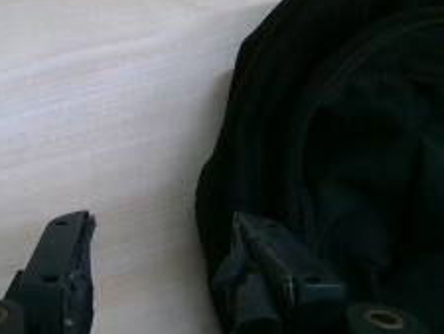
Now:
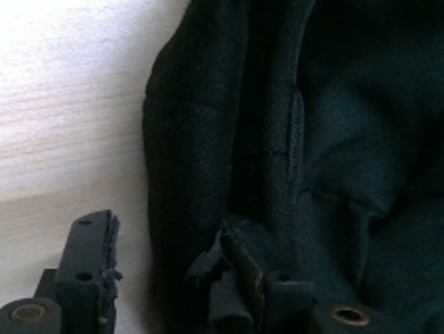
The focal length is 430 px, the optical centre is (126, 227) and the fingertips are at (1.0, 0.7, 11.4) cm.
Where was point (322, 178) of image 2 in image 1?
[333, 245]
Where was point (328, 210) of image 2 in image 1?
[343, 268]
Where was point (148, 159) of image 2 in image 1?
[203, 239]
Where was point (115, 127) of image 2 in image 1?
[172, 221]
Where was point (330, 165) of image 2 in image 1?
[337, 234]
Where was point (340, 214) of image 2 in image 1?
[352, 270]
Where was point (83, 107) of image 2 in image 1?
[147, 210]
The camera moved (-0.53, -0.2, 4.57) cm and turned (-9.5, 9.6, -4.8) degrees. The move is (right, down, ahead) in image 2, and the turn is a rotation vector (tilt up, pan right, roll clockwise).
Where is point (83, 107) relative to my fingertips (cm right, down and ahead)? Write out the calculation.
Match in image 1: (147, 210)
Lens distortion: small
Corrected for the turn = (147, 210) rotated by (9.5, -9.6, 4.8) degrees = (79, 136)
Parallax in y = 136 - 107 = 29 px
Pixels from centre = 136 - 227 = -91 px
Depth = (focal length * move down - pixels from centre * move ahead) / parallax = (430 * (-0.2) - (-91) * 4.57) / 29 = (-86 - (-415.87)) / 29 = 329.87 / 29 = 11.4 cm
Right of the camera = (x - centre x) * depth / focal length = (83 - 126) * 11.4 / 430 = -1.1 cm
Down from the camera = (y - centre y) * depth / focal length = (107 - 227) * 11.4 / 430 = -3.2 cm
From the fingertips = (right, down, depth) - fingertips = (-1.1, -3.2, 11.4) - (1.0, 0.7, 11.4) = (-2.1, -3.9, 0.0) cm
Between the fingers? no
